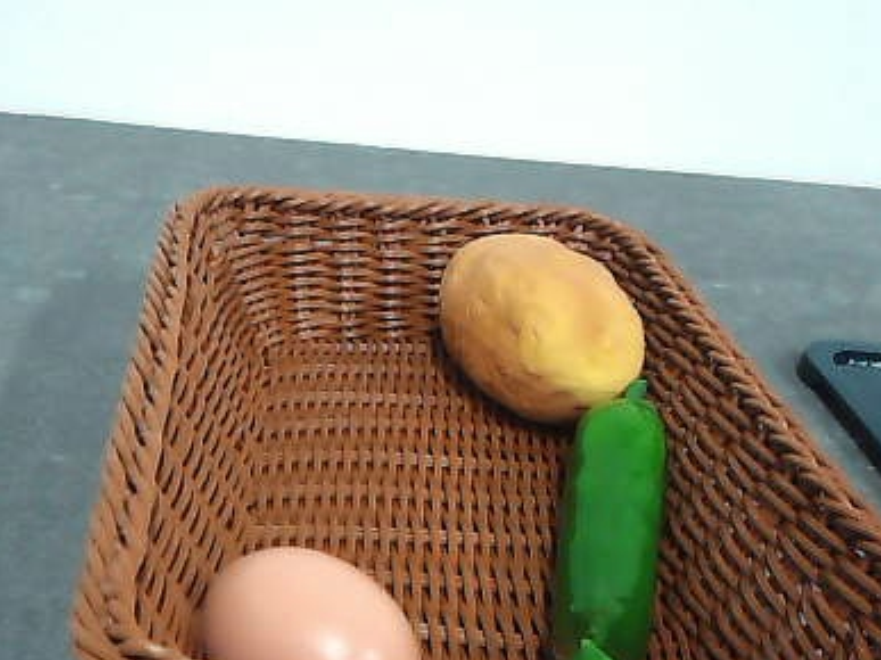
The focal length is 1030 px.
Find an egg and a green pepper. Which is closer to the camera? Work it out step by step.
Egg: pixel (292, 613), depth ~ 23.9 cm
Green pepper: pixel (611, 517), depth ~ 30.2 cm
Compare the depths: 23.9 < 30.2
Answer: egg
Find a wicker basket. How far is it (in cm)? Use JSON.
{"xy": [297, 410], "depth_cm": 39.3}
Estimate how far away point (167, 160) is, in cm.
63.9
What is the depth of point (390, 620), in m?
0.24
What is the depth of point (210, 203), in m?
0.41
